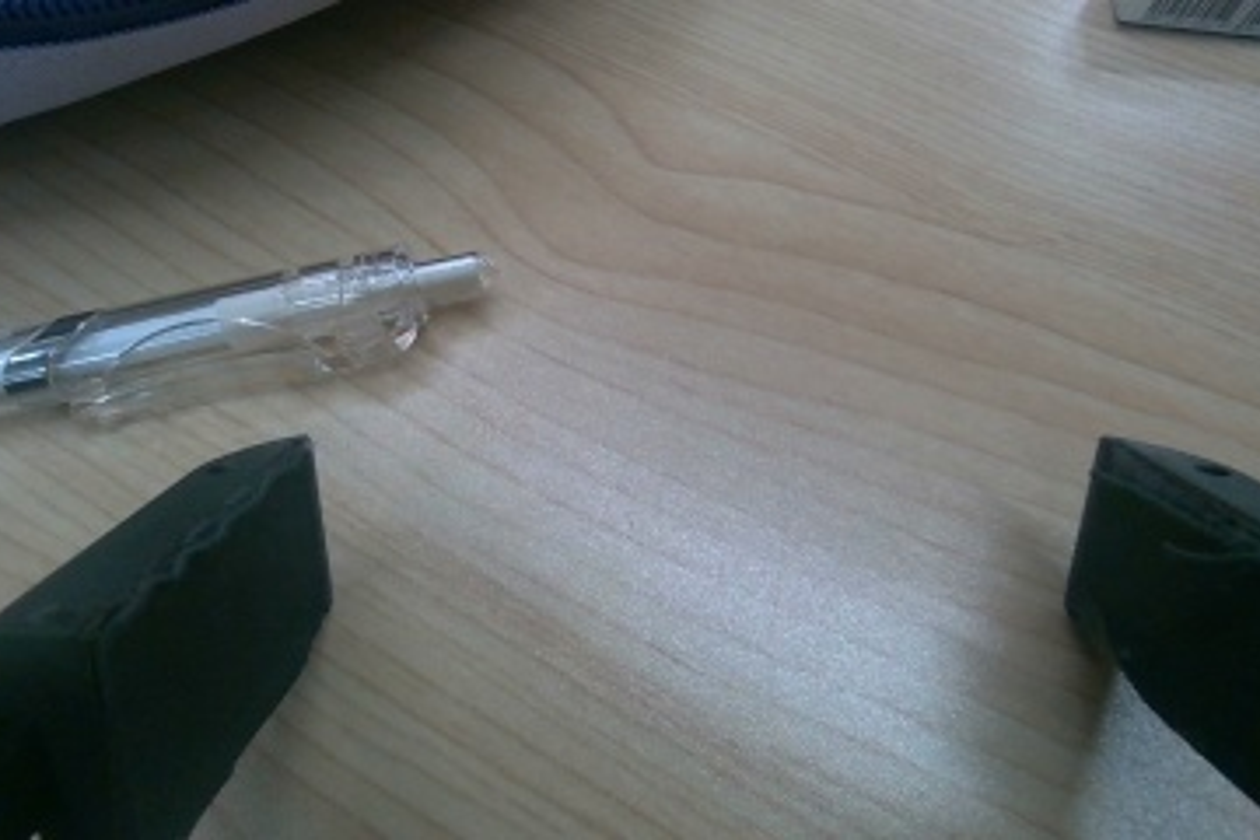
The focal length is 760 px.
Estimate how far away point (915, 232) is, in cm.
12.3
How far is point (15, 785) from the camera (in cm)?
4.9
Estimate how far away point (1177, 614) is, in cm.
7.1
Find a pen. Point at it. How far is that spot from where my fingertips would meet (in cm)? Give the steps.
Where the fingertips would meet: at (688, 463), depth ~ 11.2 cm
Pen: at (299, 323), depth ~ 10.5 cm
Forward = object depth - fingertip depth = 10.5 - 11.2 = -0.7 cm
Right of the fingertips ~ -5.4 cm
Down from the fingertips ~ -2.0 cm
Straight-line distance = sqrt(forward**2 + right**2 + down**2) = sqrt((-0.7)**2 + (-5.4)**2 + (-2.0)**2) = 5.8 cm
